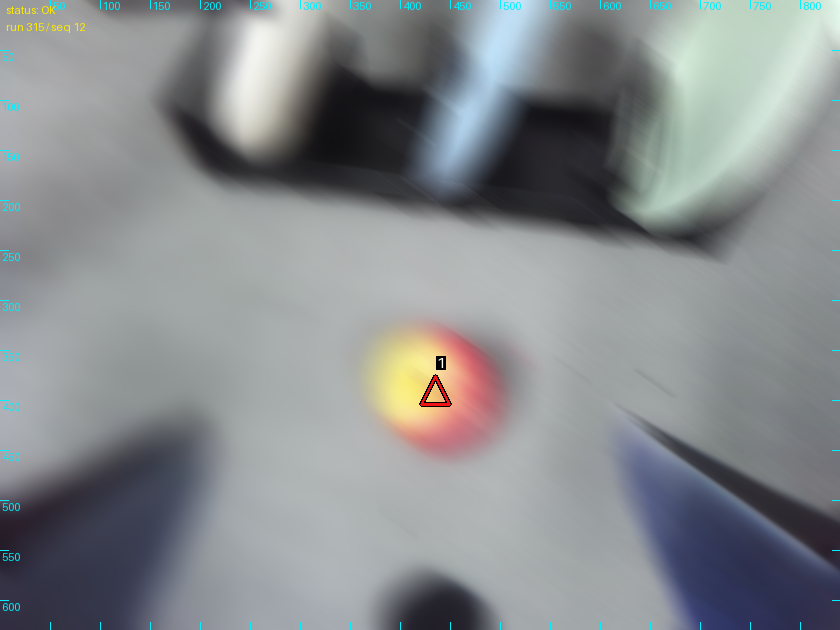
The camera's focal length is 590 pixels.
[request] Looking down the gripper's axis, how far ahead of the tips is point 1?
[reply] Estimated 7 inches.
